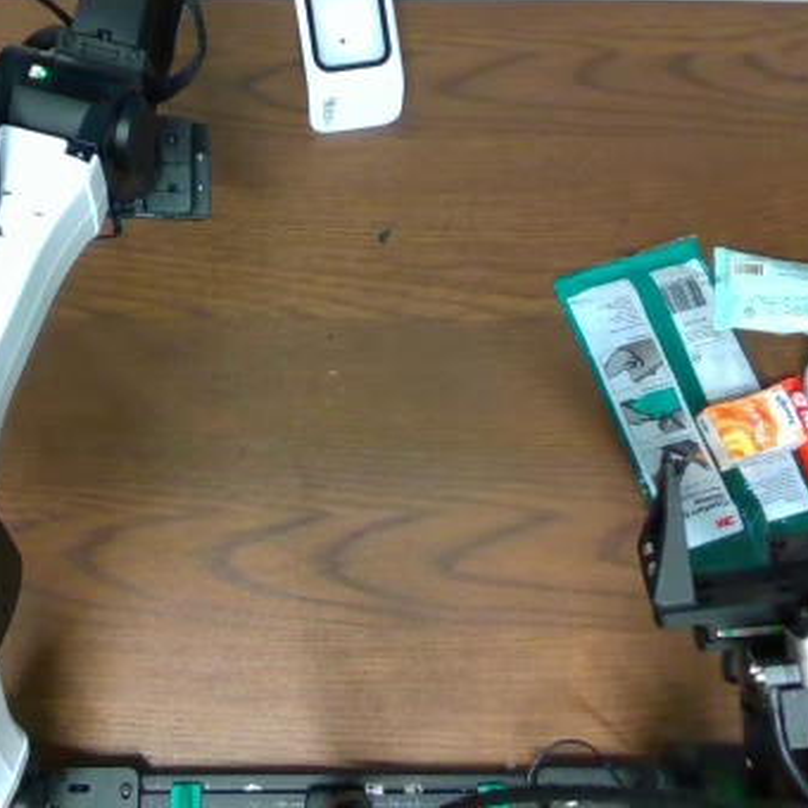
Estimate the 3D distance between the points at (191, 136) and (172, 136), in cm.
1.3
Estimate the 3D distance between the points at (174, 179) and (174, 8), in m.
0.127
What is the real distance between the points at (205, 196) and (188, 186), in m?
0.023
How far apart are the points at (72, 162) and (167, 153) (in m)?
0.210
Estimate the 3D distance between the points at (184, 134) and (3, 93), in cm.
20.0
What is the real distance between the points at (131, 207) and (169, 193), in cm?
2.7
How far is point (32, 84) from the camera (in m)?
0.541
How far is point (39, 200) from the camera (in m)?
0.511
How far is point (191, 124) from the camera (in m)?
0.723
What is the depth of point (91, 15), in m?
0.597
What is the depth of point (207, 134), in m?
0.750
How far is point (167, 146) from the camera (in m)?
0.723
